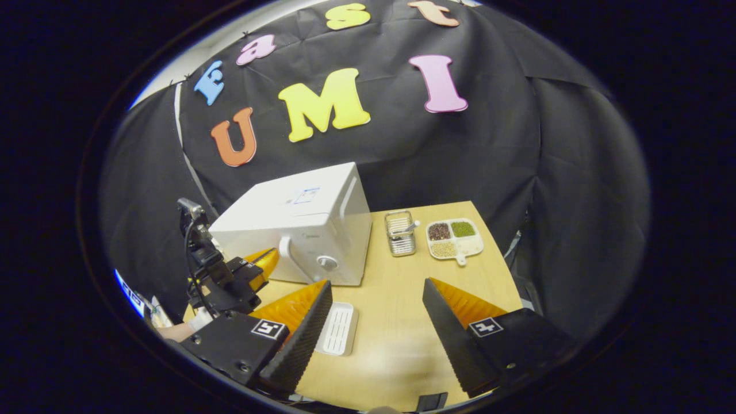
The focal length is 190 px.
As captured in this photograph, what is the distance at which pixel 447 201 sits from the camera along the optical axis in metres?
0.77

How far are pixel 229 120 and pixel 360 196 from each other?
2.798 feet

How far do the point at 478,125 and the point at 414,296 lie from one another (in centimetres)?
70.9

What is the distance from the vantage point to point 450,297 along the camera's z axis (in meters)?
0.10

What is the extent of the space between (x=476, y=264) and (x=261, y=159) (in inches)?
39.00

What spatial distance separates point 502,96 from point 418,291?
0.85 metres

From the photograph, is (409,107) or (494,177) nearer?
(409,107)

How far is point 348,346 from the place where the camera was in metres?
0.29

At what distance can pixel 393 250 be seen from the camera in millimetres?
522

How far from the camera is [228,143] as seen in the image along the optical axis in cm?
69.3

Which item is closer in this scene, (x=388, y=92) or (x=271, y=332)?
(x=271, y=332)

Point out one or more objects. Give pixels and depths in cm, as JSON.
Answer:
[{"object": "white tray", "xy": [338, 329], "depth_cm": 33.5}]

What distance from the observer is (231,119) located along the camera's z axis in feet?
2.02

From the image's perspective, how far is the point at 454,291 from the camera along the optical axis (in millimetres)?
112

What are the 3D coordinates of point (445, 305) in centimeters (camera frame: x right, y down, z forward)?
(4.7, 6.7, 9.6)

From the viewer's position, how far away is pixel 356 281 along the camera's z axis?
433mm

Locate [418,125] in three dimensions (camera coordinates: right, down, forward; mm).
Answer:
(179, -369, 607)

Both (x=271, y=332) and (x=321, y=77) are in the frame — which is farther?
(x=321, y=77)
